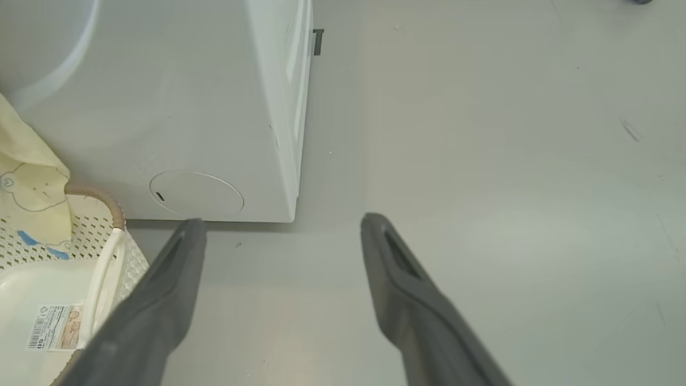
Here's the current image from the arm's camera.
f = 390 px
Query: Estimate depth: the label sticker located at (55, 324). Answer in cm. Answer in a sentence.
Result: I'd estimate 43.6 centimetres.
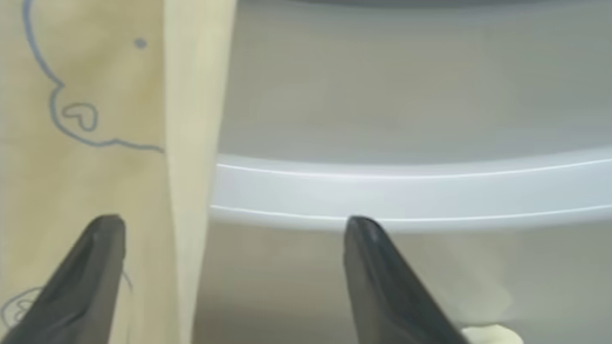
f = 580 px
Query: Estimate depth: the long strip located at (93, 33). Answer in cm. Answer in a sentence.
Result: I'd estimate 12.1 centimetres.
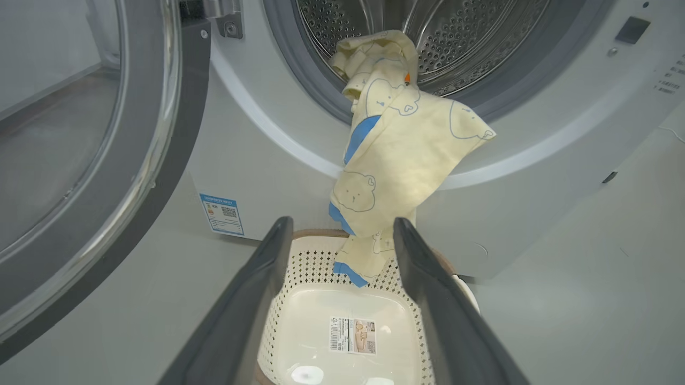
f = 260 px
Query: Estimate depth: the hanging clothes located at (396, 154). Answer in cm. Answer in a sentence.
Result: I'd estimate 30.6 centimetres.
